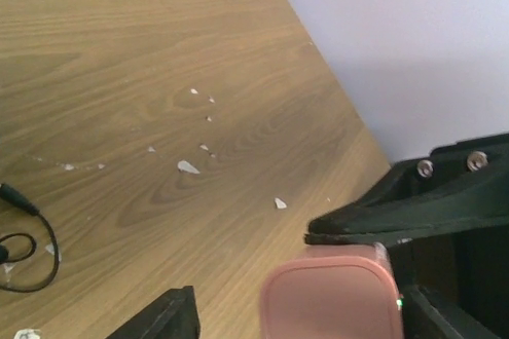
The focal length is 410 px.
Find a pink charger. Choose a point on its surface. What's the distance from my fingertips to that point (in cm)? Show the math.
Where the fingertips would meet: pixel (297, 311), depth ~ 9.5 cm
Pink charger: pixel (331, 301), depth ~ 7.7 cm
Forward = object depth - fingertip depth = 7.7 - 9.5 = -1.8 cm
Right of the fingertips ~ 0.6 cm
Down from the fingertips ~ -0.8 cm
Total distance = sqrt(forward**2 + right**2 + down**2) = sqrt((-1.8)**2 + 0.6**2 + (-0.8)**2) = 2.1 cm
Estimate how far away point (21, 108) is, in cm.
27.1
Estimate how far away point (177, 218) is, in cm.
33.2
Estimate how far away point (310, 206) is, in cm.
48.5
